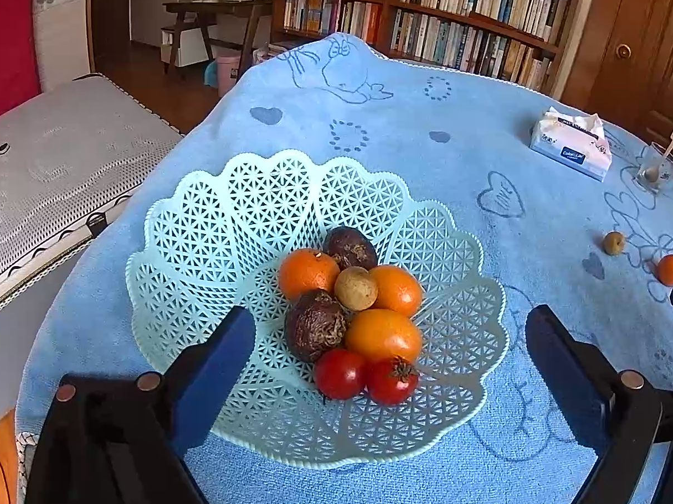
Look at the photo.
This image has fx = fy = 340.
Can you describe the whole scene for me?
A basket holding a mix of fruit and tomatoes sits on a table covered with a blue cloth, with two dark gripper fingers reaching in from the sides. A tissue pack, a glass and a couple of loose round items are on the right side of the table. Shelves full of books and a wooden door are in the background.
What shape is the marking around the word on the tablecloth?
A heart outline
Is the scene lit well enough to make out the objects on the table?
Yes, the scene is bright enough to see the objects on the table clearly.
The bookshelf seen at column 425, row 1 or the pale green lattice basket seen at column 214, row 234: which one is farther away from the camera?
bookshelf
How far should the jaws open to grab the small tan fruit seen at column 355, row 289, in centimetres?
2.4
